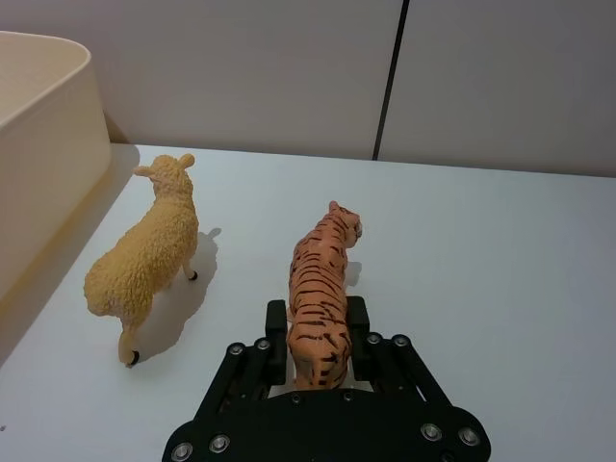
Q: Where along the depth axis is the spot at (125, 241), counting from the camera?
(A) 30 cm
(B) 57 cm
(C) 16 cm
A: C
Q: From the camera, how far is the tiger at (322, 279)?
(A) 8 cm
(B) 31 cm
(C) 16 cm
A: C
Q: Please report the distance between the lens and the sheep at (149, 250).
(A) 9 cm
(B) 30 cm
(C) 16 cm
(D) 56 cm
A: C
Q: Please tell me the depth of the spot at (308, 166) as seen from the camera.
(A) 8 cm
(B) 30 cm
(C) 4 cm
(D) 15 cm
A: B
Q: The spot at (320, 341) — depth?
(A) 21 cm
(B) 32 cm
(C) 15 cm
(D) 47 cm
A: C
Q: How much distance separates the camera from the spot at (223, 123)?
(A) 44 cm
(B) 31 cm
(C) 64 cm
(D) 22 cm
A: B
